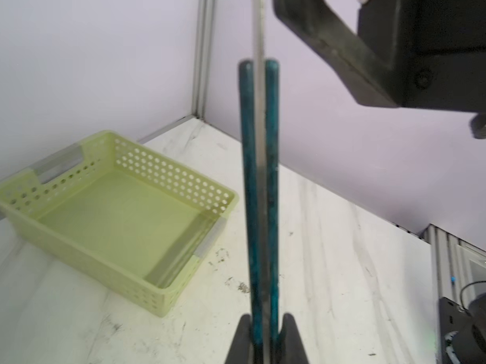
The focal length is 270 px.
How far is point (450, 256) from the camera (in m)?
0.63
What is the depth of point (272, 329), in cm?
7.8
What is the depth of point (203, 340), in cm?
37.4
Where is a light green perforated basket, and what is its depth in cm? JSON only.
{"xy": [126, 214], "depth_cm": 48.7}
